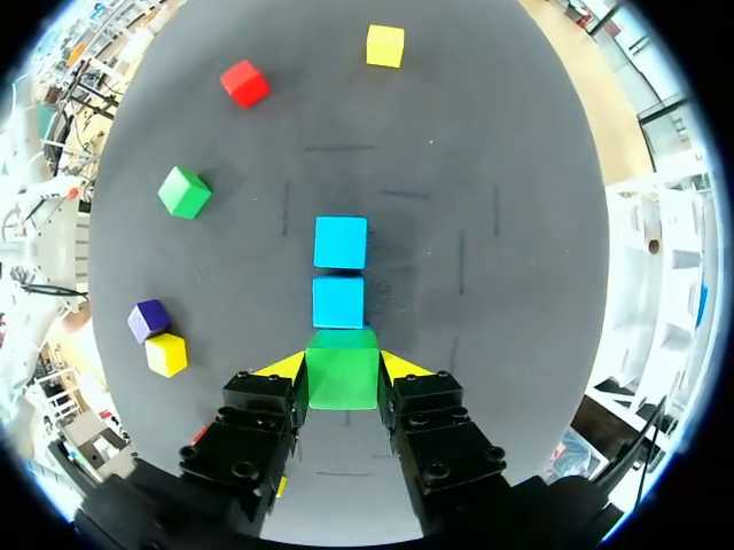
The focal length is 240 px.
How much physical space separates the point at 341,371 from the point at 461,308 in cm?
11.3

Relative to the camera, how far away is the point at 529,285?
0.528 ft

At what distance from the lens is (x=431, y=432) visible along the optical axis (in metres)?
0.06

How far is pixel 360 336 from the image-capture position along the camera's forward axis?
0.361 ft

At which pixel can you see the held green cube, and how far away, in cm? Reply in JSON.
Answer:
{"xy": [342, 369], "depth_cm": 9.4}

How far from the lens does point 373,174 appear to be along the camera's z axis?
0.544ft

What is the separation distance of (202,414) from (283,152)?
26.8cm

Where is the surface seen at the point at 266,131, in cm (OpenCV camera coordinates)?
(-7.0, -11.3, 16.9)

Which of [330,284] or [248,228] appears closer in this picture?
[330,284]

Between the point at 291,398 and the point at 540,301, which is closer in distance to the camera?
the point at 291,398

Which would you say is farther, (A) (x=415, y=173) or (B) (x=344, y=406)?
(A) (x=415, y=173)

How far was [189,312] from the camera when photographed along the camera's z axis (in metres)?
0.18

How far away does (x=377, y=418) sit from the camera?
17.4 centimetres

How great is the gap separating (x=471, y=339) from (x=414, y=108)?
190 mm

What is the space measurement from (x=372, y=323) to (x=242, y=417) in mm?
120

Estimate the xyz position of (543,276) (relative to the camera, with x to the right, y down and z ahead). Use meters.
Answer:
(0.163, 0.008, 0.159)

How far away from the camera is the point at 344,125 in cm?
16.5

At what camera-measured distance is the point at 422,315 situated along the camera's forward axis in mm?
168
